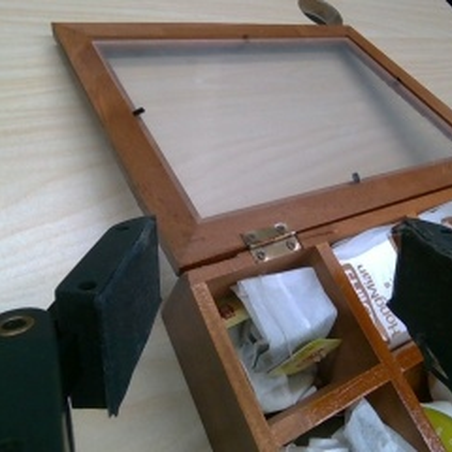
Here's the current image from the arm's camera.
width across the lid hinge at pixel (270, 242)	0.014 meters
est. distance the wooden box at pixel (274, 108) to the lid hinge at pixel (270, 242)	0.158 meters
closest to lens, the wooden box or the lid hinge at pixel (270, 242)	the lid hinge
